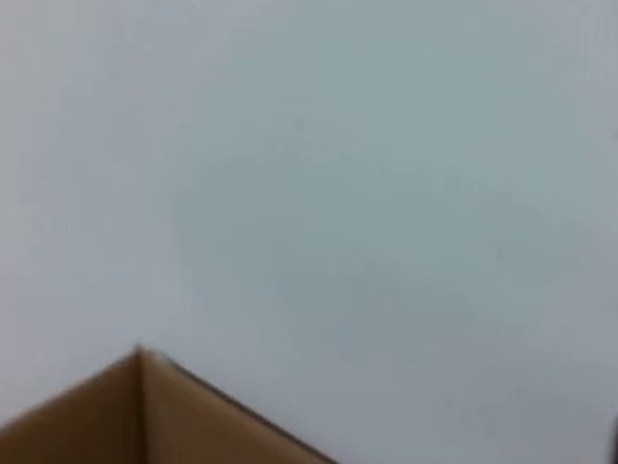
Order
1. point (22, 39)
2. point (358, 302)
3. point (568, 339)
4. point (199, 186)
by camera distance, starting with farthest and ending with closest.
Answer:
point (22, 39), point (199, 186), point (358, 302), point (568, 339)

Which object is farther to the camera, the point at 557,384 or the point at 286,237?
the point at 286,237

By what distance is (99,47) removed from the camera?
357 mm

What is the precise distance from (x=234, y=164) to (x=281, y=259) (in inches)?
1.40

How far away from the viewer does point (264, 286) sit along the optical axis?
354mm

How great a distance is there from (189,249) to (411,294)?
102 millimetres

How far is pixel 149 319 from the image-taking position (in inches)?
16.51

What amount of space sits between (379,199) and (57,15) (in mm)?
146

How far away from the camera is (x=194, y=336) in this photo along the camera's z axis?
40.3 cm

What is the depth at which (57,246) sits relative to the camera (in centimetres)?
44.6

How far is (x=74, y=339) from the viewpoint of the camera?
0.468 meters

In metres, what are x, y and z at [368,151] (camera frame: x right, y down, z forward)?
(0.017, -0.024, 0.297)

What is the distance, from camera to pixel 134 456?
46.2 cm

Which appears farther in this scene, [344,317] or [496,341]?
[344,317]

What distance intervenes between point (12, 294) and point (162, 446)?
0.112 metres

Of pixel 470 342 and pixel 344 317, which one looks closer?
pixel 470 342

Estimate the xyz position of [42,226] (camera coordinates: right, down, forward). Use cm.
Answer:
(-11.5, -0.3, 44.8)

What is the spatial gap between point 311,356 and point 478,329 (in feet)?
0.253

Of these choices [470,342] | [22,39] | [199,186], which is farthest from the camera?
[22,39]

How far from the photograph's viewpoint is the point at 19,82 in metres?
0.406

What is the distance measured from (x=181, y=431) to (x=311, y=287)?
0.116 m

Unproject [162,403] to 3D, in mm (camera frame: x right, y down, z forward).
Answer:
(-61, 72, 432)

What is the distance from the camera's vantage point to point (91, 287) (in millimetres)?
442
